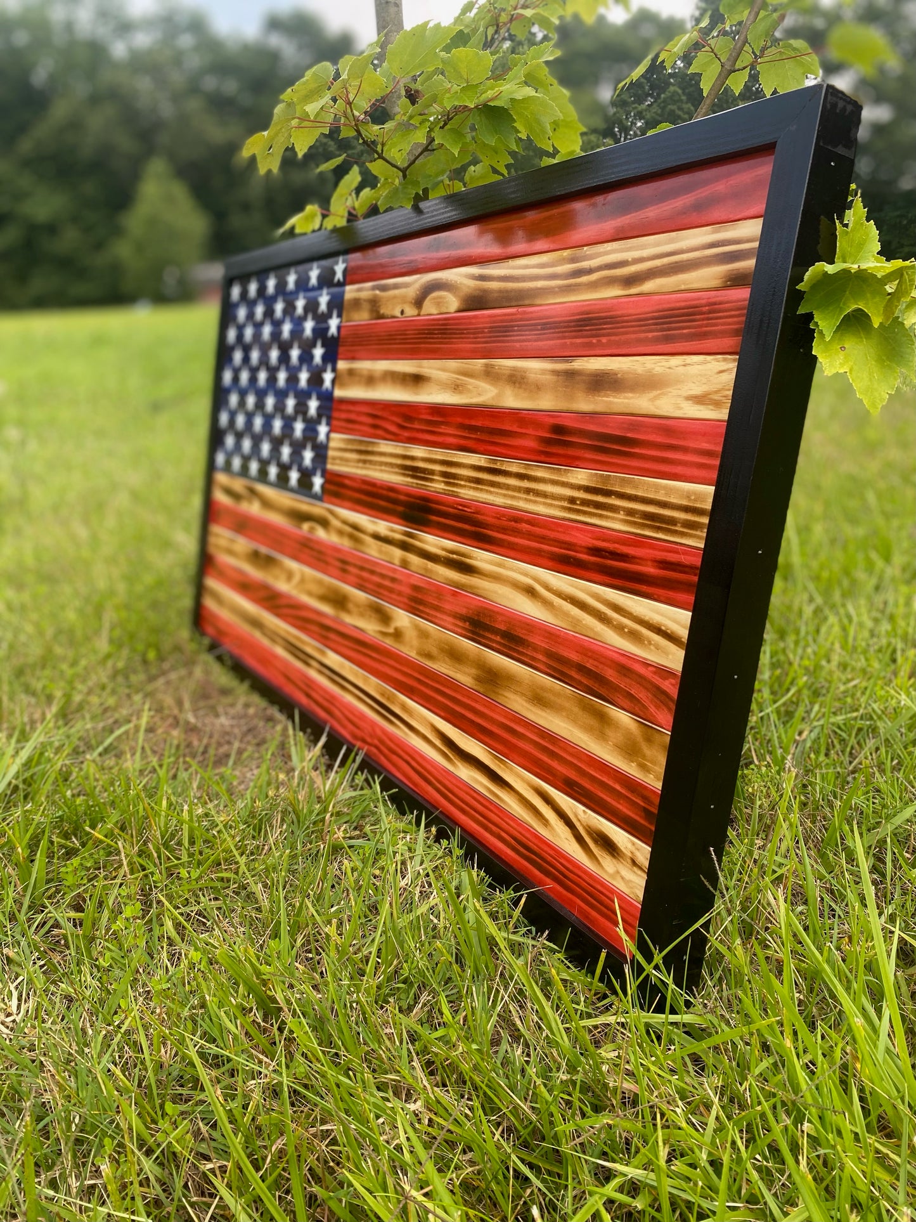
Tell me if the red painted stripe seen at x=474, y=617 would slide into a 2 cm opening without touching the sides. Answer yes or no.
no
